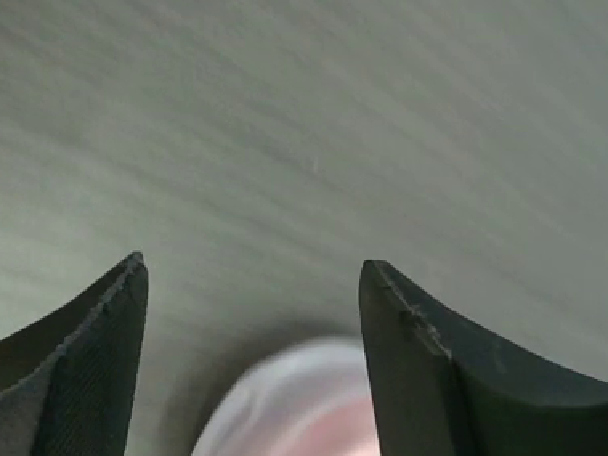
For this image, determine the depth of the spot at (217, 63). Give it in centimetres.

Estimated at 33.4 cm.

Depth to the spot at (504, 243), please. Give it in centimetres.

51.7 cm.

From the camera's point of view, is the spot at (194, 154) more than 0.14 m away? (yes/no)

Yes.

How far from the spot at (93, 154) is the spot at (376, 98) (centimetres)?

Somewhere around 18.9 cm.

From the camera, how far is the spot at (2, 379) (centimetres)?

Looks like 7.6 cm.

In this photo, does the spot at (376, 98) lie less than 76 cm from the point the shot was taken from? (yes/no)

Yes.

